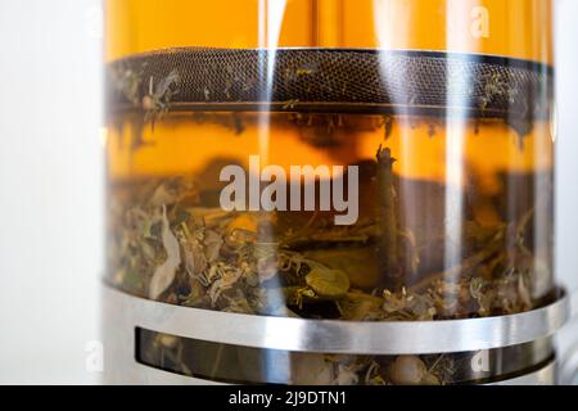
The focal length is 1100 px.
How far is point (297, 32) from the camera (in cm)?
22.5
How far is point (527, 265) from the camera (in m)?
0.246
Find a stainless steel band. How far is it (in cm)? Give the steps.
Pixel: (343, 329)
Endpoints: (112, 314), (551, 333)
Size in the image = √((551 − 112)² + (333 − 314)²) = 439 px
Actual size ≈ 9.1 cm
Depth = focal length × actual size ÷ size in the image = 1100 × 9.1 ÷ 439 = 22.8 cm
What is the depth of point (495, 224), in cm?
23.8
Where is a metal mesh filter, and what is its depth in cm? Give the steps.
Pixel: (332, 82)
Endpoints: (108, 78), (551, 86)
Size in the image = √((551 − 108)² + (86 − 78)²) = 443 px
Actual size ≈ 9.2 cm
Depth = focal length × actual size ÷ size in the image = 1100 × 9.2 ÷ 443 = 22.8 cm
